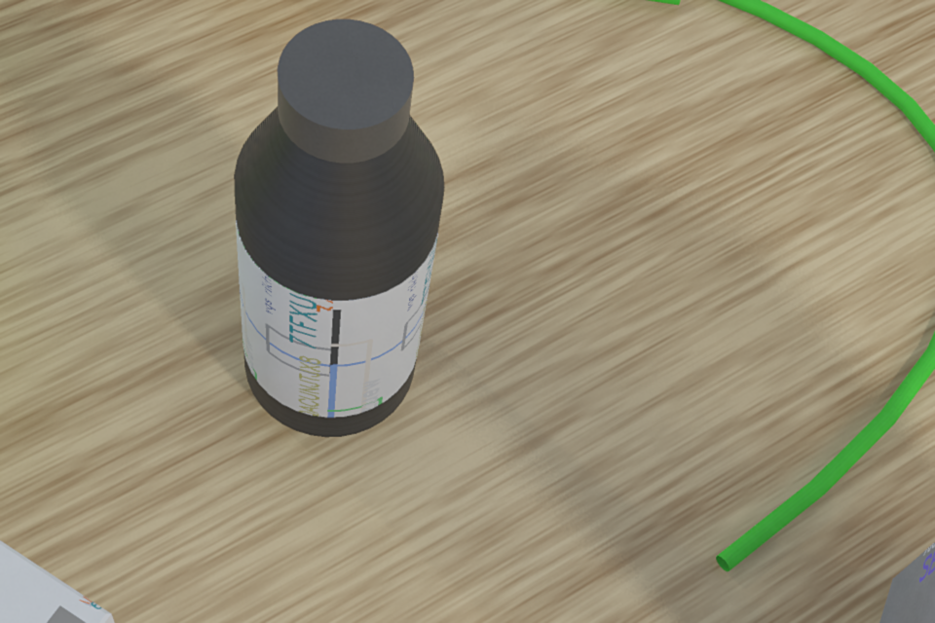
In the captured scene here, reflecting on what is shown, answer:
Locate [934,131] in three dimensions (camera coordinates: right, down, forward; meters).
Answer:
(0.160, -0.061, 0.512)

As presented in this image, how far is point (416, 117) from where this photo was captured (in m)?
0.50

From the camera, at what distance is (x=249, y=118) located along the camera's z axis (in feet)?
1.61

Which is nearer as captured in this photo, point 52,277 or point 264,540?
point 264,540

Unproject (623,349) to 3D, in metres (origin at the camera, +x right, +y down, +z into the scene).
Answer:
(0.049, 0.012, 0.466)

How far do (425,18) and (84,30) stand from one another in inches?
4.54

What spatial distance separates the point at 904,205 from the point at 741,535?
0.451 feet

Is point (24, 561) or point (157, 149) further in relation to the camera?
point (157, 149)

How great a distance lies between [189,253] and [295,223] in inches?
4.98

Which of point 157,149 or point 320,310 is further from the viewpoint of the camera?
point 157,149

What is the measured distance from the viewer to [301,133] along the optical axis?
328 mm

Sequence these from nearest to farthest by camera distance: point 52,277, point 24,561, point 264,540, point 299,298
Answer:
point 24,561 → point 299,298 → point 264,540 → point 52,277

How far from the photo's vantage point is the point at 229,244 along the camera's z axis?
46.9 centimetres

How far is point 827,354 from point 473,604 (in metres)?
0.14

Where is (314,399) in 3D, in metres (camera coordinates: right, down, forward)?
(-0.043, 0.025, 0.419)

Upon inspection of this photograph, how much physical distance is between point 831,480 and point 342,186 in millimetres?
191

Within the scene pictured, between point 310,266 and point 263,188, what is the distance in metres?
0.02

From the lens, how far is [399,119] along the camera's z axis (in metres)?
0.33

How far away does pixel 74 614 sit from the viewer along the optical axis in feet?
1.10

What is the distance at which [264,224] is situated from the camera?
13.92 inches

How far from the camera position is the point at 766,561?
43.8 centimetres

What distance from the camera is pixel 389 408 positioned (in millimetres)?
441

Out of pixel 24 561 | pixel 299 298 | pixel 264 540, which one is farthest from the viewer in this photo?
pixel 264 540
